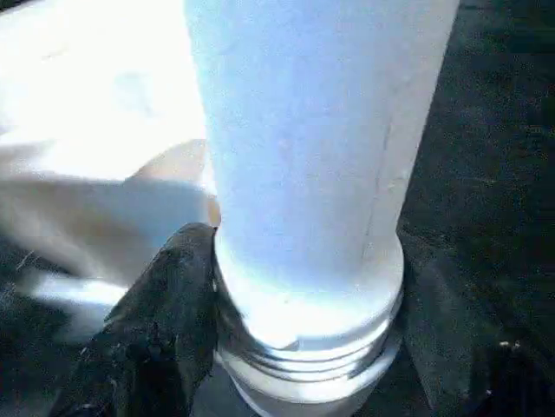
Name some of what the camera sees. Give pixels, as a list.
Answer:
- leg [312,156]

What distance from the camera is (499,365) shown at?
6.2 centimetres
